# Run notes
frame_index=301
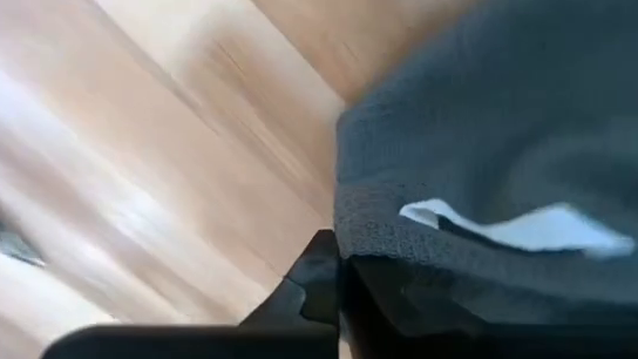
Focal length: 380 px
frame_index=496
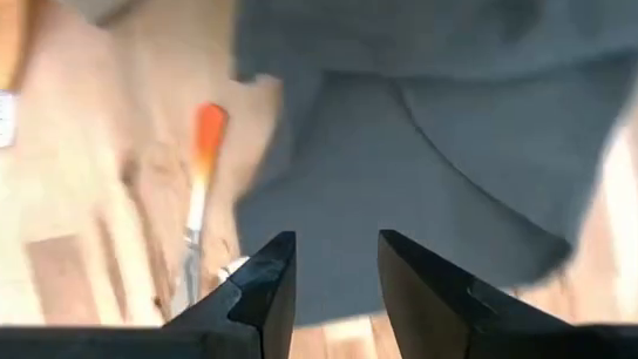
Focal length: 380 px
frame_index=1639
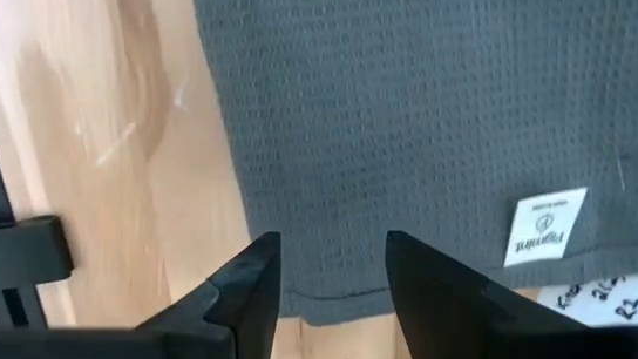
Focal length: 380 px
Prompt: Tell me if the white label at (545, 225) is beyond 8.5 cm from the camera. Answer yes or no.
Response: Yes

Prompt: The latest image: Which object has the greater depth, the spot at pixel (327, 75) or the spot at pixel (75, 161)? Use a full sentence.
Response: Of the pair the spot at pixel (327, 75) and the spot at pixel (75, 161), the one farther out is the spot at pixel (75, 161).

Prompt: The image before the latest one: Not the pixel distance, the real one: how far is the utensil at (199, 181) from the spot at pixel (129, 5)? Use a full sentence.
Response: The utensil at (199, 181) and the spot at pixel (129, 5) are 14.7 cm apart.

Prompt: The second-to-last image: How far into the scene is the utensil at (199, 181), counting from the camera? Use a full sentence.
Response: The utensil at (199, 181) has a depth from the camera of 30.0 cm.

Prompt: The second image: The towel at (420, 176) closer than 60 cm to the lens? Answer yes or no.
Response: Yes

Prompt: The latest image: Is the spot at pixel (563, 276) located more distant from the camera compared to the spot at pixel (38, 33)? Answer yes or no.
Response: Yes

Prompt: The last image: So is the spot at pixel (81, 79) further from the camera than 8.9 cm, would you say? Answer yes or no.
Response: Yes

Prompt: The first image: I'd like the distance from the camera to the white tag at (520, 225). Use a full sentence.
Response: The camera sees the white tag at (520, 225) at a depth of 14.5 cm.

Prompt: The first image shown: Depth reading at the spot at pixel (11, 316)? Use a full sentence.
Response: The camera is separated from the spot at pixel (11, 316) by 20.3 cm.

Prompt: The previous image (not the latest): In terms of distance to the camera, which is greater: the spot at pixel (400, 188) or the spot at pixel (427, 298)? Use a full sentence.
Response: For the spot at pixel (400, 188) versus the spot at pixel (427, 298), the deeper object is the spot at pixel (400, 188).

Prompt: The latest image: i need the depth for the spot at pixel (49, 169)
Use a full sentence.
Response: The camera's distance to the spot at pixel (49, 169) comes out to 13.9 cm.

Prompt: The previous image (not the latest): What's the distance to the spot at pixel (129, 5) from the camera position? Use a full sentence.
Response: From the lens, the spot at pixel (129, 5) is about 28.7 cm away.

